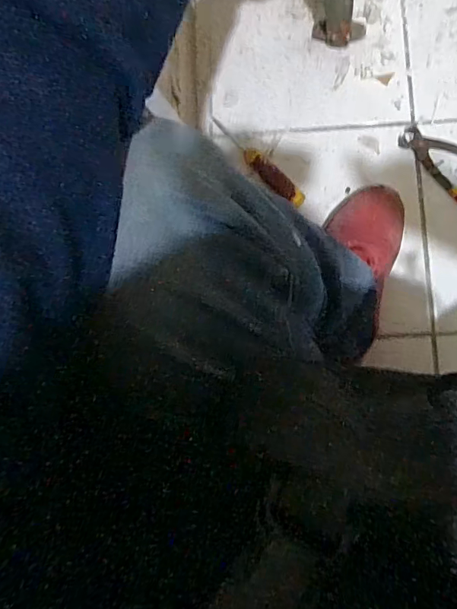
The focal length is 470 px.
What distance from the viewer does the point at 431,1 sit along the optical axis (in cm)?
59.1

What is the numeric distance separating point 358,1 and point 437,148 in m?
0.26

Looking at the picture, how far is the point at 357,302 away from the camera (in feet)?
1.59

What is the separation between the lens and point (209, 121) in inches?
26.57

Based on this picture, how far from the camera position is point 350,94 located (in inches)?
24.94

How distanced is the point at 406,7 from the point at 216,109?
0.33m

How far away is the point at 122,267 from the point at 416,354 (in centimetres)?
53.2

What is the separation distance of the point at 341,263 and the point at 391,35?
414 millimetres

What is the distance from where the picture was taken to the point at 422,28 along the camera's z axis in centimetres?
59.9

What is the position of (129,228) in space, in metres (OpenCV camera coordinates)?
(-0.041, -0.035, 0.208)

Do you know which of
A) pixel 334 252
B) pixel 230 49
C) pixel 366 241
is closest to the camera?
pixel 334 252

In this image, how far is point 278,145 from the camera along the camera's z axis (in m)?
0.67

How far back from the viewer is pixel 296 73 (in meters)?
0.64

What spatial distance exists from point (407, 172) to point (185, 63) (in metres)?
0.35

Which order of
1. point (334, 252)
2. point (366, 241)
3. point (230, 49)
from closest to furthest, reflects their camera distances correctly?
point (334, 252), point (366, 241), point (230, 49)

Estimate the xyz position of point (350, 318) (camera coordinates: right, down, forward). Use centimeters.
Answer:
(12.4, 1.0, 47.4)

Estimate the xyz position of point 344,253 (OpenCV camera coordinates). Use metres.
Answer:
(0.117, -0.053, 0.458)

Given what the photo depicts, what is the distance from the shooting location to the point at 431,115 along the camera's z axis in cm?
60.8

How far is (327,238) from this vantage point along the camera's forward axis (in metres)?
0.43

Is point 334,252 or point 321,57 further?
point 321,57

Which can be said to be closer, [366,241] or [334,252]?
[334,252]

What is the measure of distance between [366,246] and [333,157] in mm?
152
